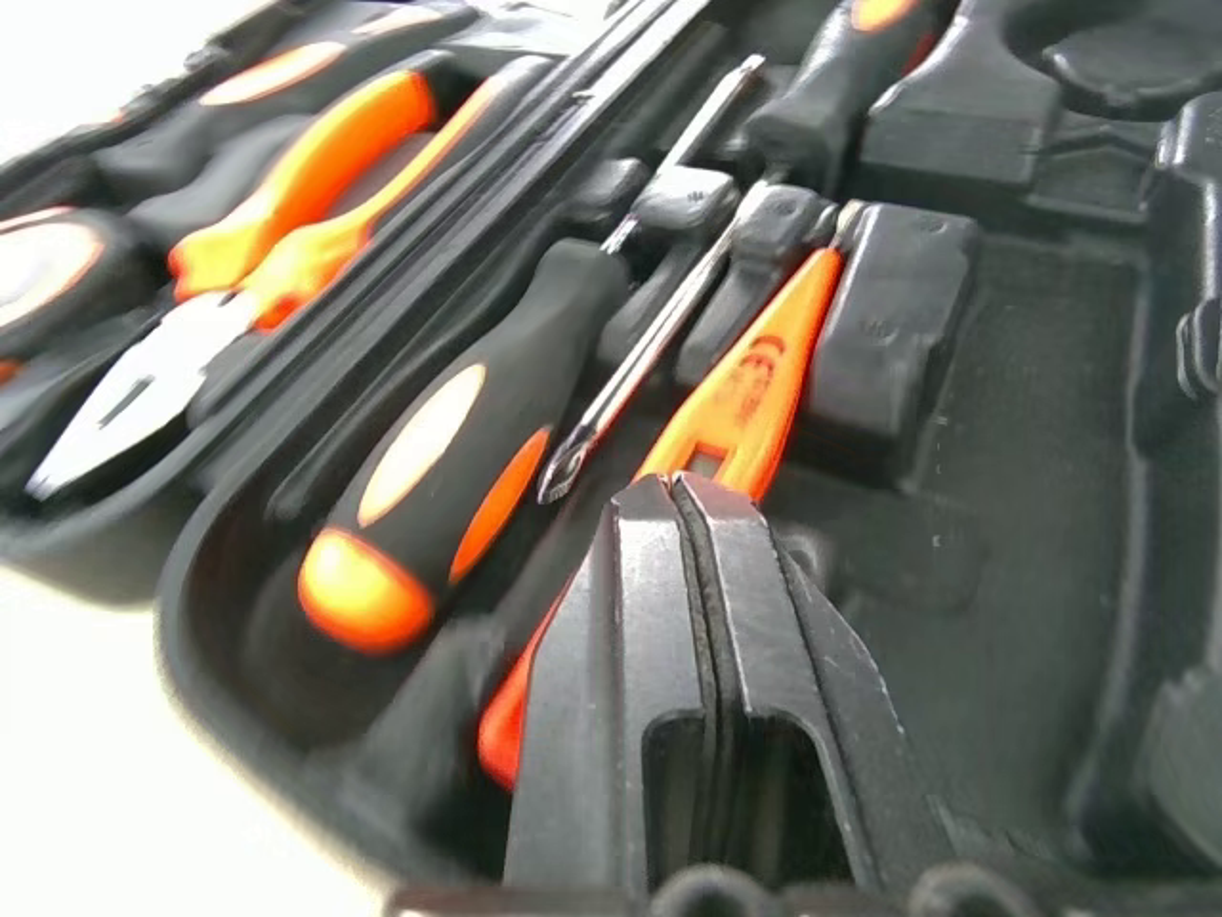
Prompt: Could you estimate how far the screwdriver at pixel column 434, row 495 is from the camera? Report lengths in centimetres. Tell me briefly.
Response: The camera is separated from the screwdriver at pixel column 434, row 495 by 11.5 cm.

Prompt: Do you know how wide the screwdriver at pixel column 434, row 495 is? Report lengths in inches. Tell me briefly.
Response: In reality, the screwdriver at pixel column 434, row 495 is 0.9 in wide.

